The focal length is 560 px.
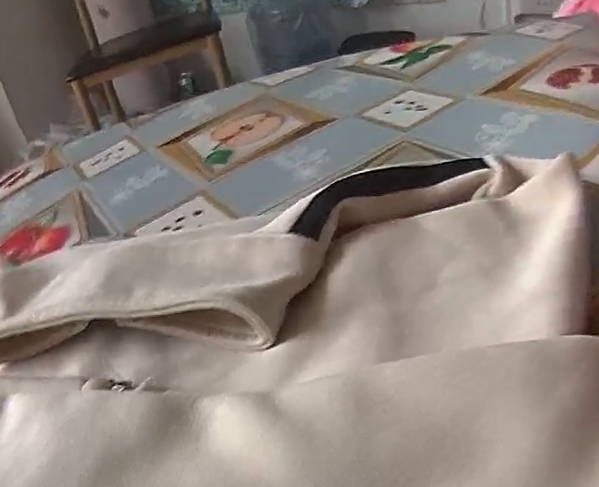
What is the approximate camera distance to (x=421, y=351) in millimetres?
217

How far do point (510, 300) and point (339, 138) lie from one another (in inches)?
10.16

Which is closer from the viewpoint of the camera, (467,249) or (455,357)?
(455,357)

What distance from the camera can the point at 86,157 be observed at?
1.877ft

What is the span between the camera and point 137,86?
1803mm

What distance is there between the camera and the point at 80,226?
43.6 centimetres

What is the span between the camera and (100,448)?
20.3 cm

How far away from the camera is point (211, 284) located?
262mm

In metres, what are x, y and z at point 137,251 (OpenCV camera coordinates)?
(-0.089, 0.002, 0.298)

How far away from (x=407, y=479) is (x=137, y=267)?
0.18 m

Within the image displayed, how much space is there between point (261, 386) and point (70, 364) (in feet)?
0.37

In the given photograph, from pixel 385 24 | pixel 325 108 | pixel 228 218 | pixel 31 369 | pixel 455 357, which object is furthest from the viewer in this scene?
pixel 385 24

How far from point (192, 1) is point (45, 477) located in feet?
6.36

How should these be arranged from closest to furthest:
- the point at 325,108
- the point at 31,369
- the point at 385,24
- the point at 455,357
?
the point at 455,357
the point at 31,369
the point at 325,108
the point at 385,24

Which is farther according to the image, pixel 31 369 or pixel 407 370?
pixel 31 369

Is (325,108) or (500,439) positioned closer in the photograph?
(500,439)

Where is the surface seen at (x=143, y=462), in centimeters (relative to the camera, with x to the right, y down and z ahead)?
(-6.2, 8.3, 19.9)

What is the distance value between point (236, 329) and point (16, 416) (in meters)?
0.12

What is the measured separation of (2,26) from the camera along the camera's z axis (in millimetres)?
1478

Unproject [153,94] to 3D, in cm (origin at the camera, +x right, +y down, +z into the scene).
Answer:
(-50.1, -53.2, 185.7)

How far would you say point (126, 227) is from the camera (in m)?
0.41

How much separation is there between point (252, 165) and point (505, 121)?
0.650 feet

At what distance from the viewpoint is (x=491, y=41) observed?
21.14 inches
